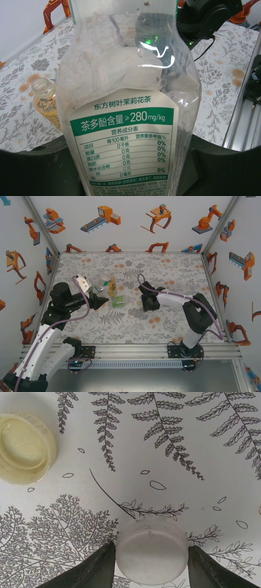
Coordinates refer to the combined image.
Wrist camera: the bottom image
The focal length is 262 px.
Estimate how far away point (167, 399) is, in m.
0.109
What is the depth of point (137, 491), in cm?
13.2
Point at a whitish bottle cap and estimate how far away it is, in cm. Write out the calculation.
Location: (152, 550)
Endpoints: (116, 551), (187, 551)
Size in the image = 187 − 116 = 71 px
Real size ≈ 3.8 cm
Depth = focal length × real size / size in the image = 262 × 3.8 / 71 = 14.0 cm
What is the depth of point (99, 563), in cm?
11.1
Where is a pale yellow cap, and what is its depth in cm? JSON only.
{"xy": [16, 447], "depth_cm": 11.9}
